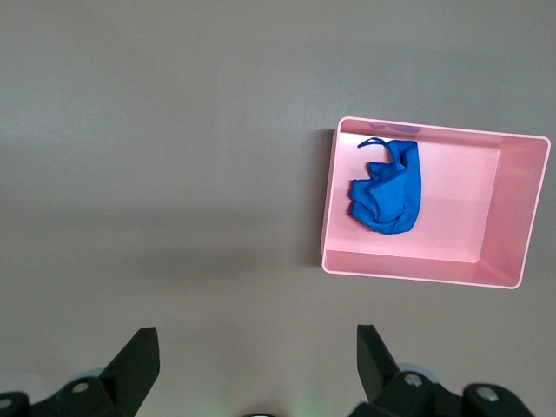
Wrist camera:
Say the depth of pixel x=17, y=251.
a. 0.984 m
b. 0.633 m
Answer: b
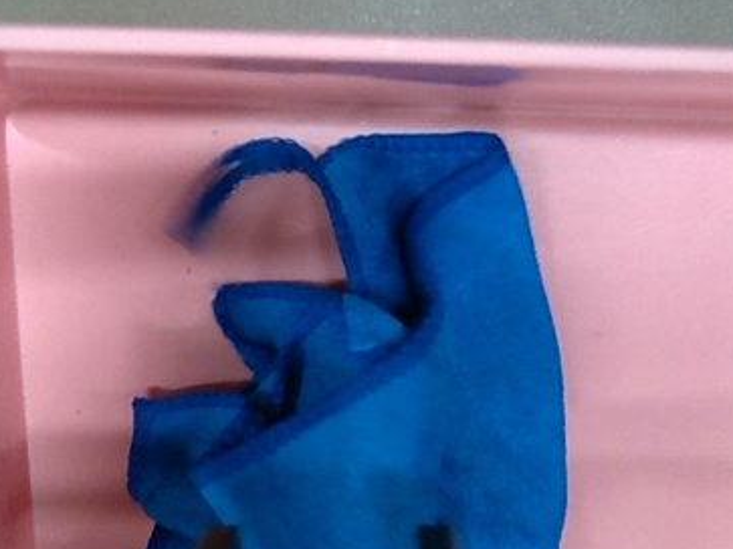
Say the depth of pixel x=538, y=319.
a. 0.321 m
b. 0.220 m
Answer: b
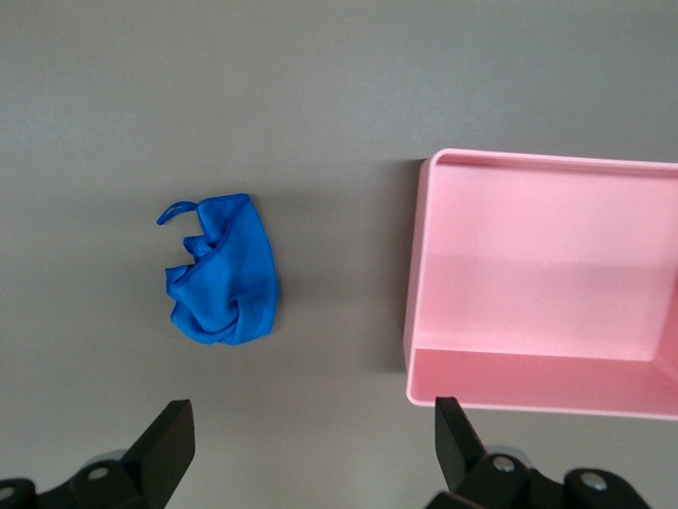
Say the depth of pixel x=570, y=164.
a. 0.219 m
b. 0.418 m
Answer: b
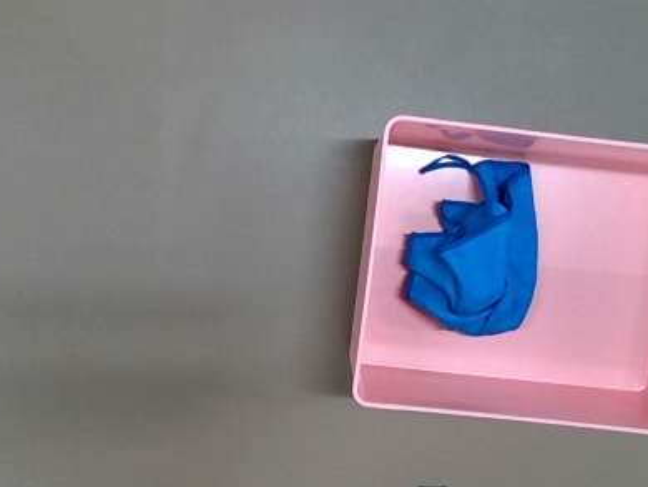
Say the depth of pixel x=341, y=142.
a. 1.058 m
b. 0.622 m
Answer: b
